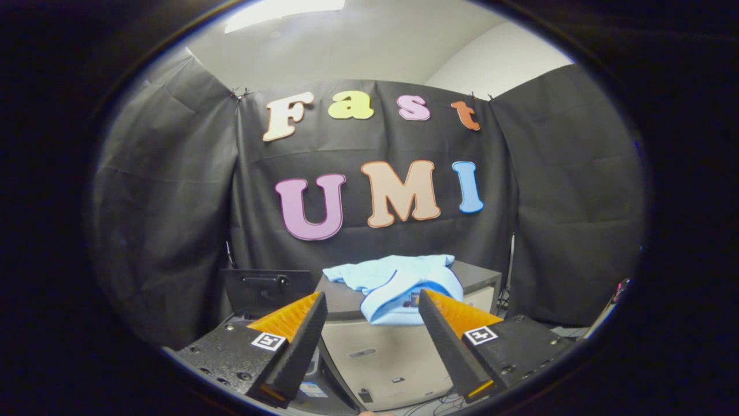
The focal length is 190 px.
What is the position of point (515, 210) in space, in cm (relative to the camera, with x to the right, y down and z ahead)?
(85.6, -3.8, 91.3)

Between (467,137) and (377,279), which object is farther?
(467,137)

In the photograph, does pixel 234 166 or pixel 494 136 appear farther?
pixel 494 136

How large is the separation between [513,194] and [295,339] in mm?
1239

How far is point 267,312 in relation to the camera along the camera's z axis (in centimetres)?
49.9

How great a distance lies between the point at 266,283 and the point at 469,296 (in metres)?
0.568

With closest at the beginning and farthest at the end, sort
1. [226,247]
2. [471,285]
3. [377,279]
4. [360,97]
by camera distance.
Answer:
[471,285] < [377,279] < [226,247] < [360,97]

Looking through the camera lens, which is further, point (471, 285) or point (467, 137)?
point (467, 137)

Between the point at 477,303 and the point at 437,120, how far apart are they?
39.14 inches

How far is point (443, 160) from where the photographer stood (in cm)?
85.6

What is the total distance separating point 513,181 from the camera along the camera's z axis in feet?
2.991

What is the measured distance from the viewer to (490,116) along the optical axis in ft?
3.106

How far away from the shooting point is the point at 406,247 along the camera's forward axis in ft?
2.661

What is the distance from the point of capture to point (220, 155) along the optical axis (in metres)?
0.619

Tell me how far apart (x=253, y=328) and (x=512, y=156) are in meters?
1.336

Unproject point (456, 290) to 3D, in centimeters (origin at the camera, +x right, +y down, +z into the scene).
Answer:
(12.8, 13.3, 25.4)

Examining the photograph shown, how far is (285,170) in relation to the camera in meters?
0.752

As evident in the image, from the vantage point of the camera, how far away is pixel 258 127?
73.3 centimetres

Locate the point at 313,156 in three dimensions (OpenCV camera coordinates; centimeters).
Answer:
(-26.7, -30.0, 76.9)

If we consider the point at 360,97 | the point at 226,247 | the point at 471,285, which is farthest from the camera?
the point at 360,97

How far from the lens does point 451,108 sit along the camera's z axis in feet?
2.945

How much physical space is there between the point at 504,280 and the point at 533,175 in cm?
74.9

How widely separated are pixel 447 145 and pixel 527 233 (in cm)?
73.5
